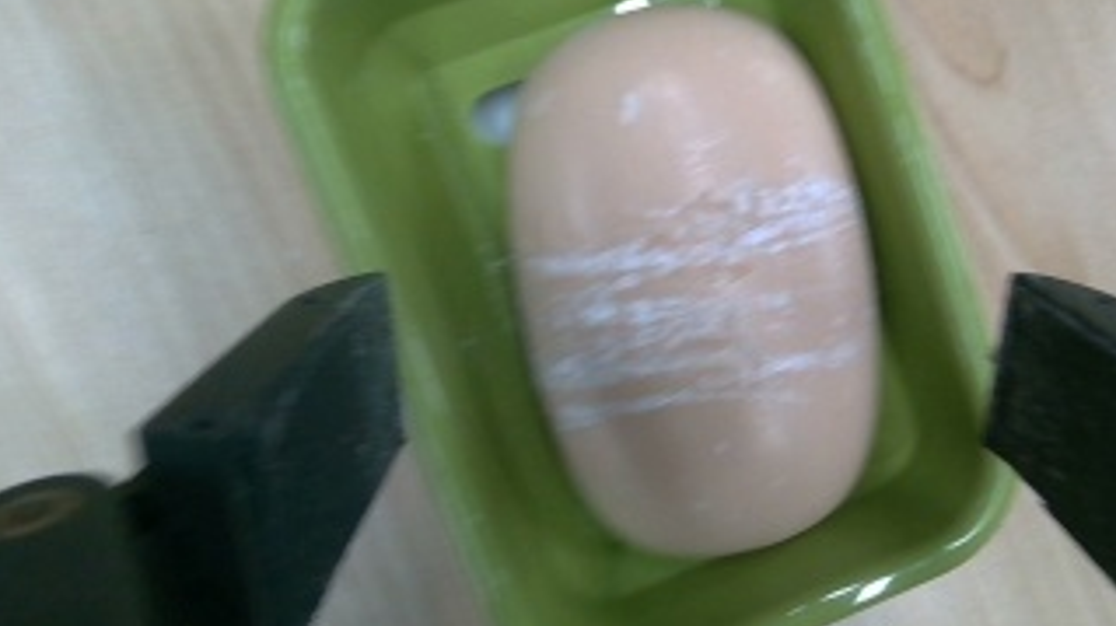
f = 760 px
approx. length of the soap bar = 92 millimetres.
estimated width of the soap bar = 57 millimetres.
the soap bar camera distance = 119 millimetres.
